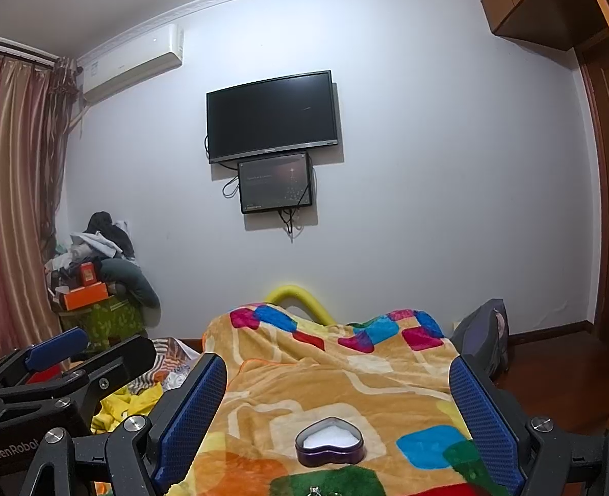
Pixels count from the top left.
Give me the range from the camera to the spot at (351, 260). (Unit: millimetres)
1721 millimetres.
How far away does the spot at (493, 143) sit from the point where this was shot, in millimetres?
1522 millimetres.
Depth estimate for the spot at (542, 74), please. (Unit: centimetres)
139.3 centimetres.
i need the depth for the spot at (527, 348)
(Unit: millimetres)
1569 millimetres.
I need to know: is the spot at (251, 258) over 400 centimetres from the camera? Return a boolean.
False
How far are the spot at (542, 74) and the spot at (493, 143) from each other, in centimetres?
72.7 centimetres.
